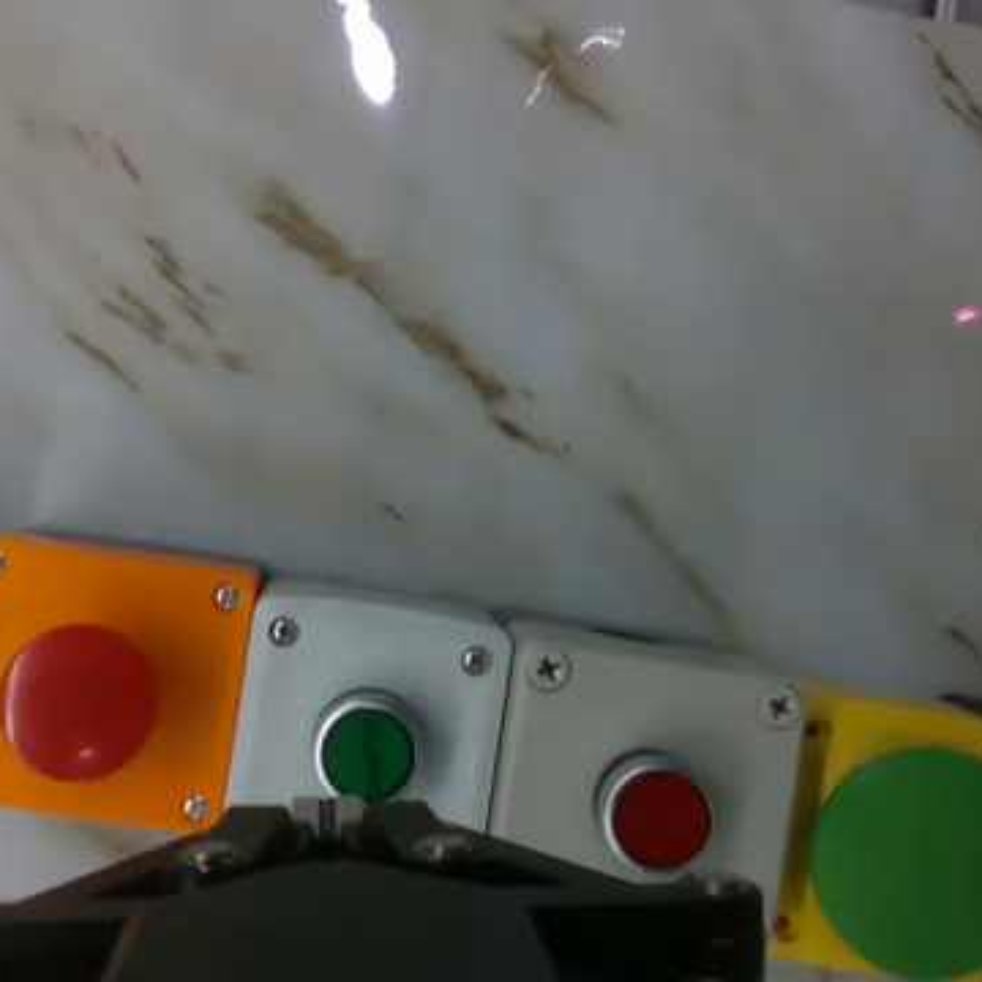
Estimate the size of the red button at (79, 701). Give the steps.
True size ≈ 3.8 cm
Edges: (22, 759), (134, 647)
Size in the image = √((134 - 22)² + (759 - 647)²) = 158 px
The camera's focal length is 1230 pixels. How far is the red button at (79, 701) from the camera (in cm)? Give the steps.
Distance from the camera = focal length × true size / size in the image = 1230 × 3.8 / 158 = 29.6 cm
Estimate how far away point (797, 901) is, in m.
0.327
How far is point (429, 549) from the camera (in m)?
0.397
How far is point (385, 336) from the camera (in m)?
0.396
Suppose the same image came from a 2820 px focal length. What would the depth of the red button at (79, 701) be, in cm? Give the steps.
Distance from the camera = focal length × true size / size in the image = 2820 × 3.8 / 158 = 67.8 cm
